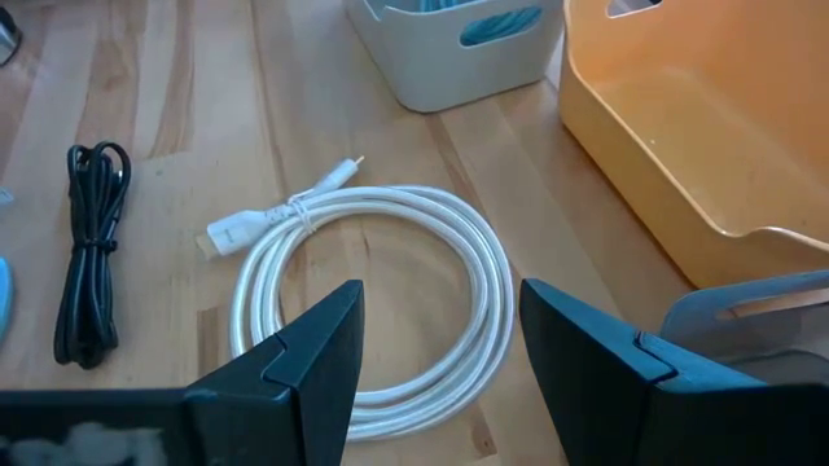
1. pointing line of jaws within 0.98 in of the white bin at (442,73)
no
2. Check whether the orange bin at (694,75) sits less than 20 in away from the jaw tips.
yes
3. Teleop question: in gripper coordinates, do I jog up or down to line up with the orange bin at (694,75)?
up
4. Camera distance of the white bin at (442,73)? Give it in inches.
11.1 in
